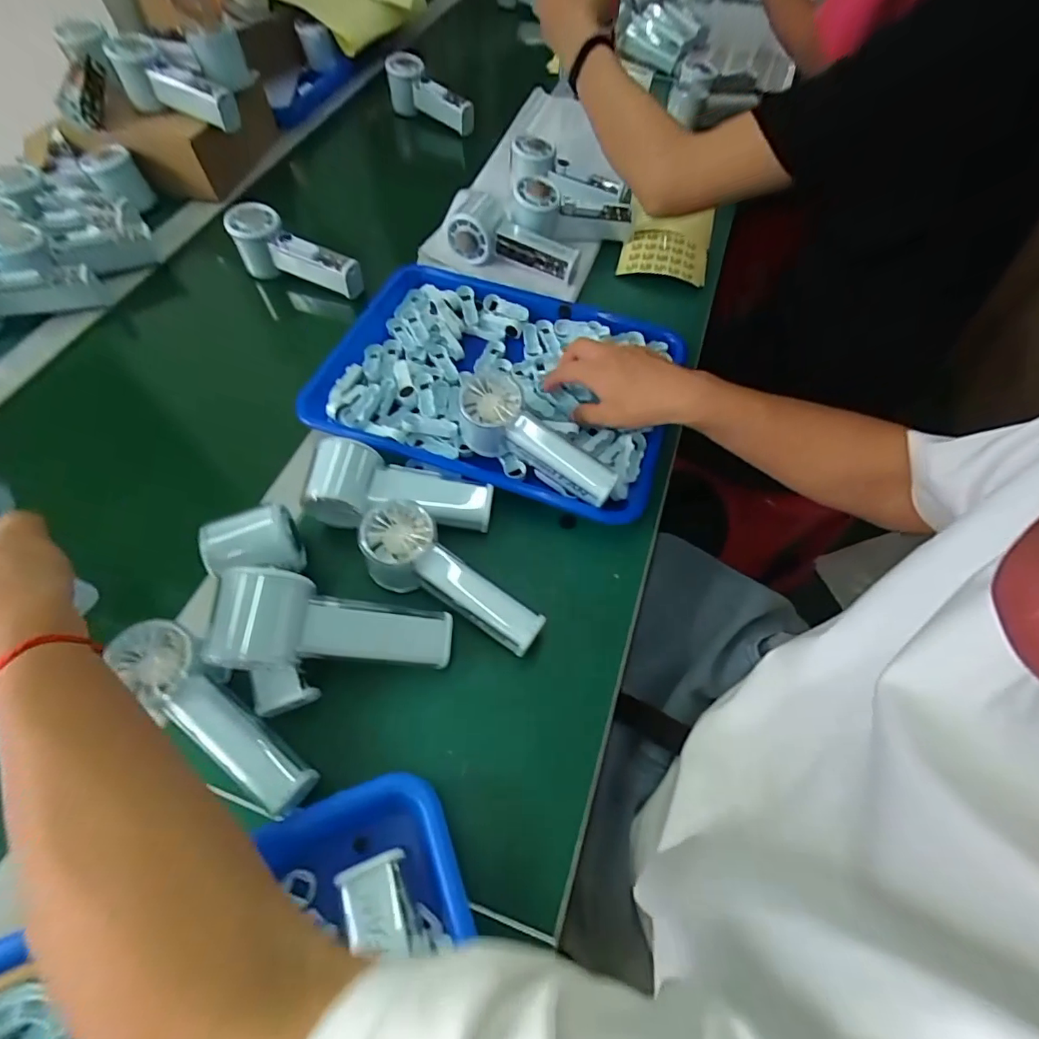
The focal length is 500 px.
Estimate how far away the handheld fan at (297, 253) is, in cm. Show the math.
Opposite edges: (224, 214), (358, 297)
Physical size ≈ 17.4 cm
Apparent size = √((358 - 224)² + (297 - 214)²) = 158 px
Distance = focal length · physical size / apparent size = 500 · 17.4 / 158 = 55.1 cm
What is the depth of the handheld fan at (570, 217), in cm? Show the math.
Opposite edges: (511, 195), (629, 234)
Physical size ≈ 15.0 cm
Apparent size = √((629 - 511)² + (234 - 195)²) = 124 px
Distance = focal length · physical size / apparent size = 500 · 15.0 / 124 = 60.5 cm
